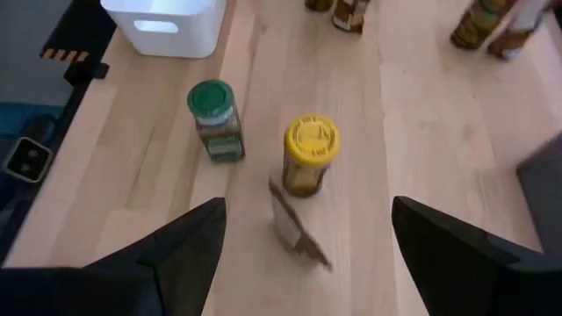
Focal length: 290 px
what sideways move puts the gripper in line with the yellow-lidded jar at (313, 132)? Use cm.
Right 1.6 centimetres
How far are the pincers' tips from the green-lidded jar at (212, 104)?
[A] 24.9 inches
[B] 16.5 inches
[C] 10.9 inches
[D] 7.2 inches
[D]
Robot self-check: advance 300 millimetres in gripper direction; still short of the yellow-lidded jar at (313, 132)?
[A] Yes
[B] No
[B]
